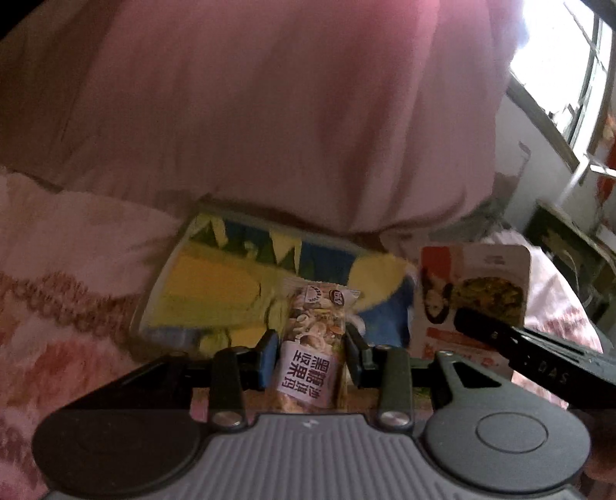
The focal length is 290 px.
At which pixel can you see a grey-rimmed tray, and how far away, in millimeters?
(156,285), 277 millimeters

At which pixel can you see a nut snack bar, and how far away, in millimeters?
[314, 331], 144 millimeters

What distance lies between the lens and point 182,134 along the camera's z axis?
451 millimetres

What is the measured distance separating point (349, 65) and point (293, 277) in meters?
0.387

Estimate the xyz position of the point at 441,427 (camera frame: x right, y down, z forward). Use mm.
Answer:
(30, 37, 53)

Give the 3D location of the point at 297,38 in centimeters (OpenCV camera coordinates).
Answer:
(-2.7, -42.4, 40.4)

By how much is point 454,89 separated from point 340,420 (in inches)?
23.37

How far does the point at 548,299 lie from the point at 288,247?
61.2 cm

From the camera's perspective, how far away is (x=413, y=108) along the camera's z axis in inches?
16.97

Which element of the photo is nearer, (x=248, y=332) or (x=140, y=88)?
(x=248, y=332)

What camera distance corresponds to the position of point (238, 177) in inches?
19.54

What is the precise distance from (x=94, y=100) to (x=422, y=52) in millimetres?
590

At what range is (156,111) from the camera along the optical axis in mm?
411

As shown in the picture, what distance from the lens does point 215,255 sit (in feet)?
1.247

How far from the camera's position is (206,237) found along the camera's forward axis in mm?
403

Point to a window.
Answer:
(570, 77)

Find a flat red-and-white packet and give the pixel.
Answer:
(476,287)

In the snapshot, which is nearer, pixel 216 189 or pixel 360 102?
pixel 360 102

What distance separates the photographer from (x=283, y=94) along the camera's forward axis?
455 mm

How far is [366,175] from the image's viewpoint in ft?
1.626

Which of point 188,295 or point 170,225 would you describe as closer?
point 188,295
